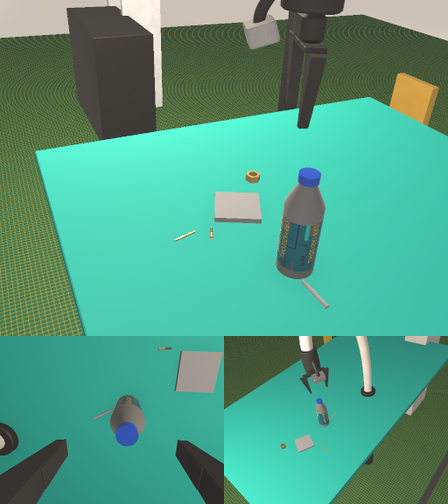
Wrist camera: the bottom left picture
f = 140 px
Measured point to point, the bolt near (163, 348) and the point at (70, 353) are 201 millimeters apart.
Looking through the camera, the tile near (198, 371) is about 292 millimeters away.
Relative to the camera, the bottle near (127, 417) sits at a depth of 206 millimeters.
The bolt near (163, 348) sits 290 millimeters from the camera.
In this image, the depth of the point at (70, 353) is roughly 322 millimeters.
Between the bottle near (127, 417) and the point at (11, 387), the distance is 315 millimeters.
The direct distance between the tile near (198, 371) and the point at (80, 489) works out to 440 millimeters.
